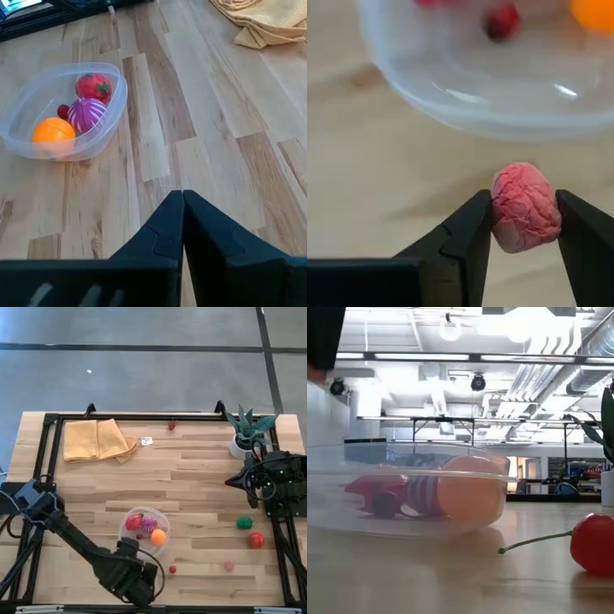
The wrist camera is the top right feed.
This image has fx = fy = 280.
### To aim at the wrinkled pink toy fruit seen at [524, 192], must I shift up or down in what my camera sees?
up

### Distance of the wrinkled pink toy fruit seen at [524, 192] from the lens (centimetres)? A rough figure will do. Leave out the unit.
9

